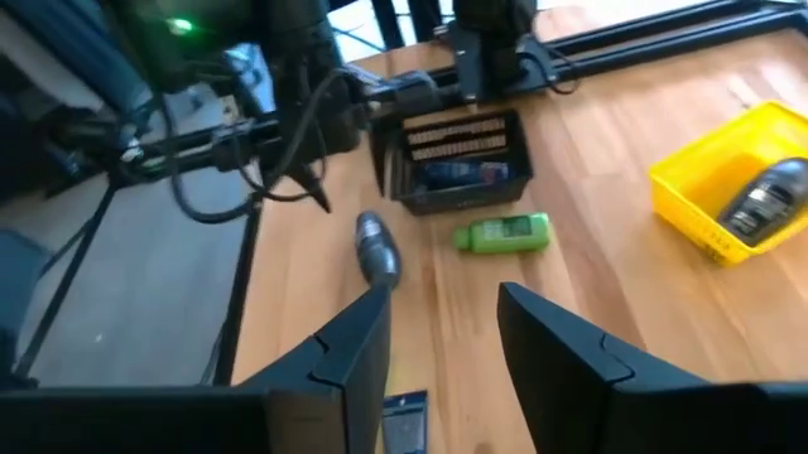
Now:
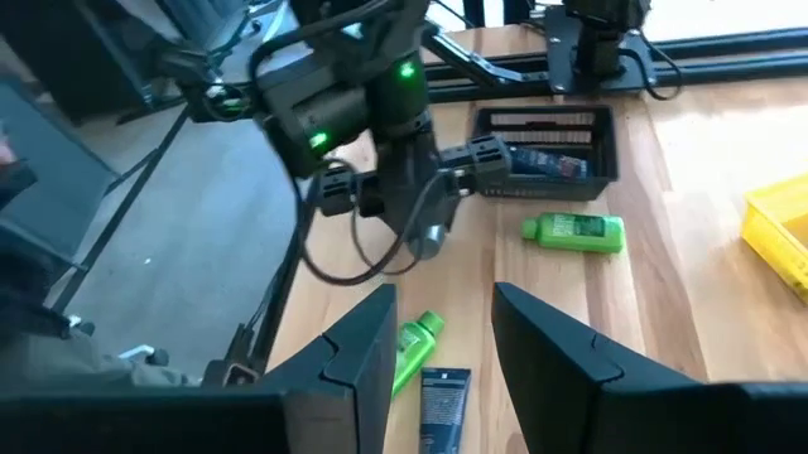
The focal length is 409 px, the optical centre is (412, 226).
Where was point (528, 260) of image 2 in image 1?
[466, 269]
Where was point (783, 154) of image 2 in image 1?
[677, 127]
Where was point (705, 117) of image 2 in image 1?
[606, 104]
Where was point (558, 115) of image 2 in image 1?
[473, 124]
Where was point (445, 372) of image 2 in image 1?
[402, 398]
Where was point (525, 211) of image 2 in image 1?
[456, 223]
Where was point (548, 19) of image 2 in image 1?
[451, 33]
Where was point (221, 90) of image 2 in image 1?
[138, 152]
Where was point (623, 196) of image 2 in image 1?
[543, 190]
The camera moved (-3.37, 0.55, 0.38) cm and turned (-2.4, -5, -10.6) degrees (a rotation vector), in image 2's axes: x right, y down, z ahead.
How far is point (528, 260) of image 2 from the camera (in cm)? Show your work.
Match in image 1: (466, 269)
Lens distortion: small
Corrected for the turn = (466, 269) rotated by (2.4, 5, 10.6) degrees = (495, 265)
Parallax in x = 495 − 528 = -33 px
Pixels from centre = 495 − 412 = 83 px
Depth = (focal length × move right − pixels from centre × move ahead) ÷ parallax = (409 × (-3.37) − 83 × 0.38) ÷ (-33) = (-1378.33 − 31.54) ÷ (-33) = -1409.87 ÷ (-33) = 42.7 cm
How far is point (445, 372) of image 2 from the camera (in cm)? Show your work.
Match in image 1: (402, 398)
Lens distortion: small
Corrected for the turn = (402, 398) rotated by (2.4, 5, 10.6) degrees = (408, 377)
Parallax in x = 408 − 445 = -37 px
Pixels from centre = 408 − 412 = -4 px
Depth = (focal length × move right − pixels from centre × move ahead) ÷ parallax = (409 × (-3.37) − (-4) × 0.38) ÷ (-37) = (-1378.33 − (-1.52)) ÷ (-37) = -1376.81 ÷ (-37) = 37.2 cm
